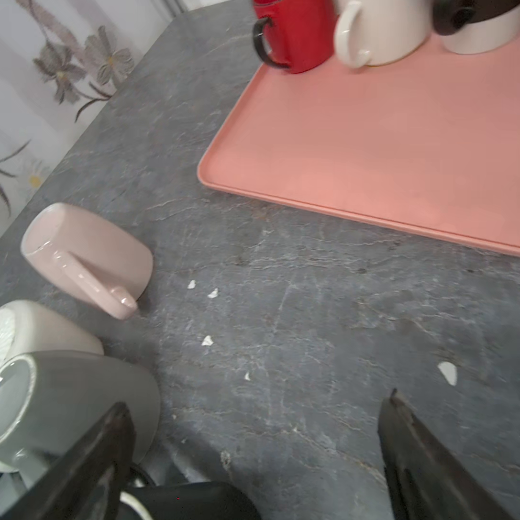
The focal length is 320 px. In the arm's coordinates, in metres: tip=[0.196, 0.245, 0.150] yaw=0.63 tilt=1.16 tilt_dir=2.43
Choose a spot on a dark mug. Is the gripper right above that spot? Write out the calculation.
Dark mug: pixel (194, 506)
Where the gripper would land: (358, 457)
Gap right in the picture ~ -0.073 m
Gap up in the picture ~ -0.021 m
Picture right, in the arm's axes = (cos(yaw), sin(yaw)) = (cos(0.63), sin(0.63)) = (0.808, 0.589)
Picture up, in the arm's axes = (-sin(yaw), cos(yaw)) = (-0.589, 0.808)
Move = gap right * picture right + gap up * picture up = -0.073 * (0.808, 0.589) + (-0.021) * (-0.589, 0.808) = (-0.047, -0.060) m
Target = tip + move = (0.196, 0.245) + (-0.047, -0.060) = (0.149, 0.185) m
Length of the move = sqrt((-0.047)**2 + (-0.060)**2) = 0.076 m
Lined up (within 0.02 m)? 0.076 >= 0.02, so no
